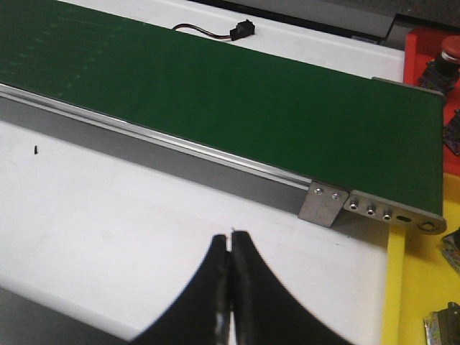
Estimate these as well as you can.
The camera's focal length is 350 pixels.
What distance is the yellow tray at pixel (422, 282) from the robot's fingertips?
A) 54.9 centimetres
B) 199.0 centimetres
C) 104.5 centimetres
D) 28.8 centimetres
D
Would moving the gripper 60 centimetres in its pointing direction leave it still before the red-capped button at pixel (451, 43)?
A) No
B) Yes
A
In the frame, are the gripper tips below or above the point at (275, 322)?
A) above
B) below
A
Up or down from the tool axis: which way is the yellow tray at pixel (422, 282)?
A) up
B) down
B
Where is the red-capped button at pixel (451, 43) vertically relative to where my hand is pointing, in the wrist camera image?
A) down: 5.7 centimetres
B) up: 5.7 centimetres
B
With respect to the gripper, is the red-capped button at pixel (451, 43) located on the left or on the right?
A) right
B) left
A
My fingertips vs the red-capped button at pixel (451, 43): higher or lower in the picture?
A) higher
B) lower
B
